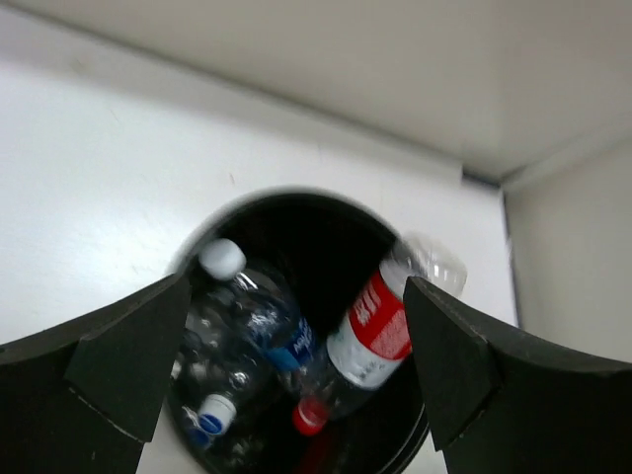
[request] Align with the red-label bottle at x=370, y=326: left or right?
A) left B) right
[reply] B
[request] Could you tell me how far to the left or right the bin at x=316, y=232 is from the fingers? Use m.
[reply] Right 0.012m.
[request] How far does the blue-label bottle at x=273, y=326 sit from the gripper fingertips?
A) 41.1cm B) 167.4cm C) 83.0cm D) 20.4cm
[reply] D
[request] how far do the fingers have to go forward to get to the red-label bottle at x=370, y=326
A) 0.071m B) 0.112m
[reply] A
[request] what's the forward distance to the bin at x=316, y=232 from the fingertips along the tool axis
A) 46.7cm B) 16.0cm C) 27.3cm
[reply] B
